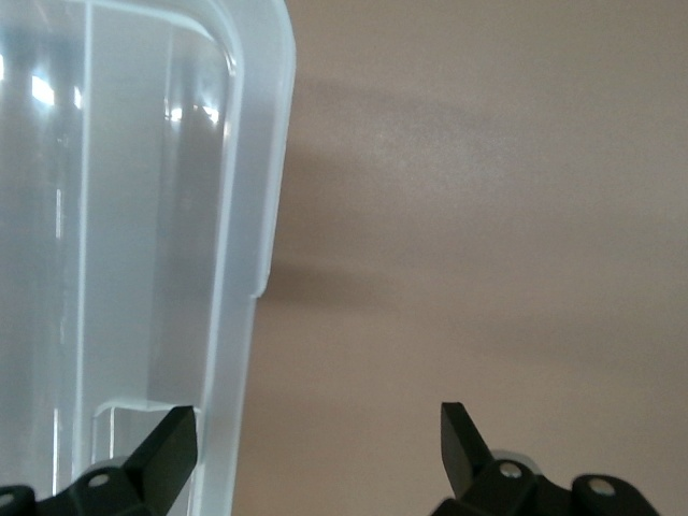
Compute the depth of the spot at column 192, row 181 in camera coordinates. 255 millimeters
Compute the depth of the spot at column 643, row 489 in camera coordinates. 378 millimeters
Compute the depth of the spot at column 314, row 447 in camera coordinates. 362 millimeters
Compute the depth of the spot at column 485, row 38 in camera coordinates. 290 millimeters
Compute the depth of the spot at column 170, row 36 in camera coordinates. 236 millimeters
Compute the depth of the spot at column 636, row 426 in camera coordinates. 363 millimeters
